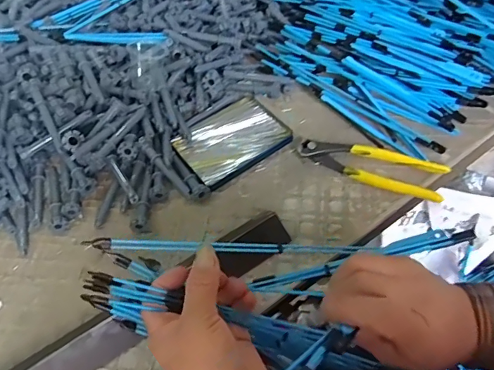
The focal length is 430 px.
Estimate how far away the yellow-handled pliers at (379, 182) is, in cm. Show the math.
Opposite edges: (300, 156), (437, 192)
Actual size across the line of sight: about 16.2 cm
Apparent size = sqrt((437 - 300)^2 + (192 - 156)^2) = 142 px
Depth = focal length * actual size / apparent size = 430 * 16.2 / 142 = 49.1 cm
